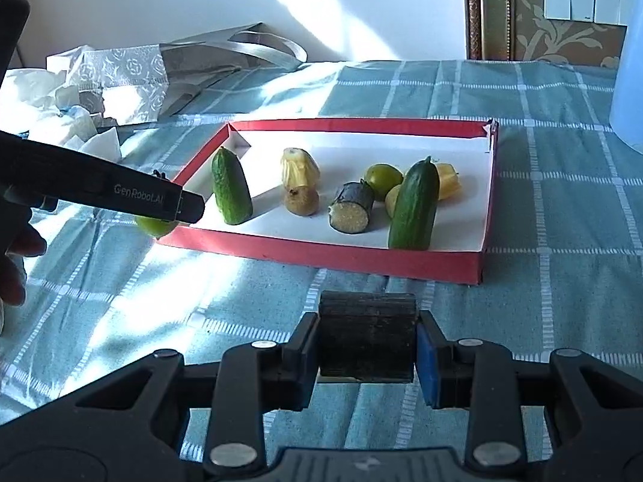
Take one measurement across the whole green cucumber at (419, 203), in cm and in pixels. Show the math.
Actual span ≈ 3.1 cm
Opposite edges: (396, 199), (436, 207)
Span in pixels = √((436 − 396)² + (207 − 199)²) = 41 px
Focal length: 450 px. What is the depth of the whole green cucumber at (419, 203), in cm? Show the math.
Distance from the camera = focal length × actual span ÷ span in pixels = 450 × 3.1 ÷ 41 = 34.0 cm
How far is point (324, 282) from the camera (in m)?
0.355
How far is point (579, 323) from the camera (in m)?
0.294
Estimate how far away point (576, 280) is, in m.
0.323
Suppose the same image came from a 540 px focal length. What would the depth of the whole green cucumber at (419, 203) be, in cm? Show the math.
Distance from the camera = focal length × actual span ÷ span in pixels = 540 × 3.1 ÷ 41 = 40.8 cm
